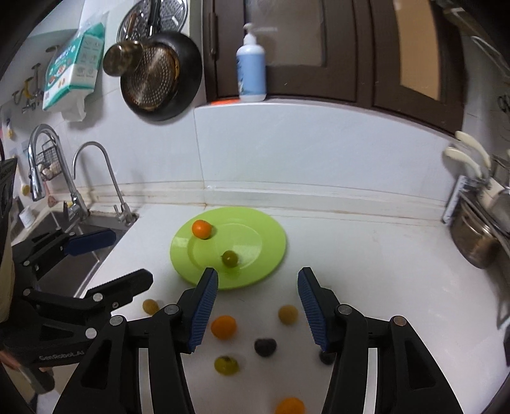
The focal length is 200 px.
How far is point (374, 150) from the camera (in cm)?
36.0
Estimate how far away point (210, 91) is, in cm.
39.0
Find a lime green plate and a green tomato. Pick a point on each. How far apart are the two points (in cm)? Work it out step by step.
Lime green plate: at (271, 242), depth ≈ 35.9 cm
Green tomato: at (230, 258), depth ≈ 31.5 cm
Difference in the image plane ≈ 7.3 cm
Depth difference = 35.9 - 31.5 = 4.4 cm
Distance = √(difference in the image plane² + depth difference²) = √(7.3² + 4.4²) = 8.5 cm
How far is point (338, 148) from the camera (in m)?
0.375
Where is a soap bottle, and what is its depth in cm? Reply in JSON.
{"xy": [251, 68], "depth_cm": 30.5}
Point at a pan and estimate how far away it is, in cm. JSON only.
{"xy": [159, 80], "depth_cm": 28.5}
